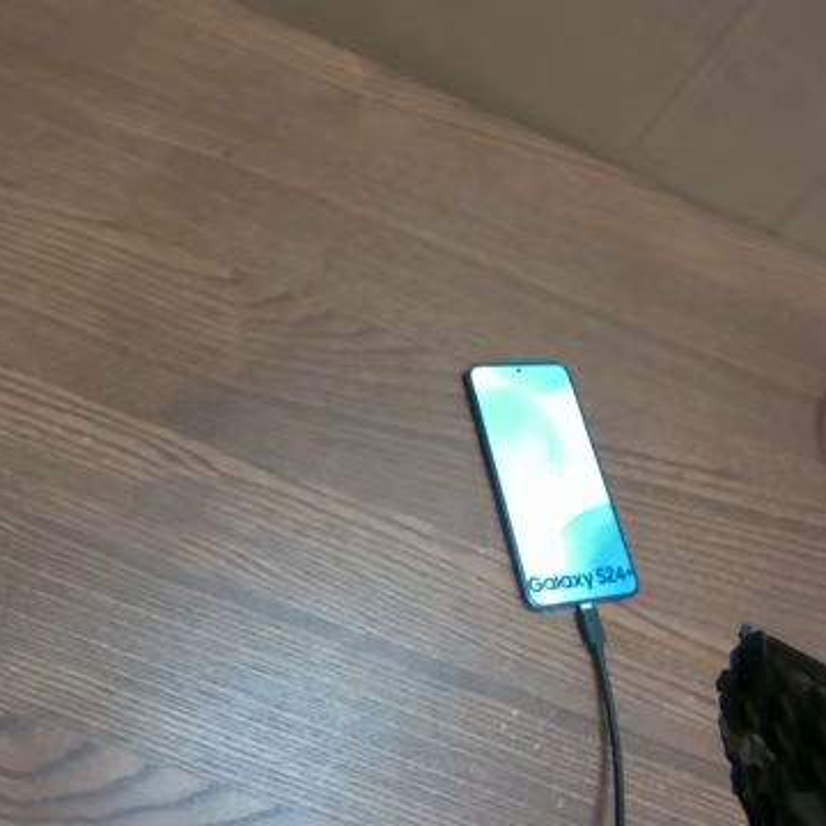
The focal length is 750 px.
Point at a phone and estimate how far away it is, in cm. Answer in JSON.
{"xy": [558, 512], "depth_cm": 45.1}
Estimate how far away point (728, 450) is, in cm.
51.7
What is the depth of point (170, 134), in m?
0.520
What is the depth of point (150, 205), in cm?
48.8
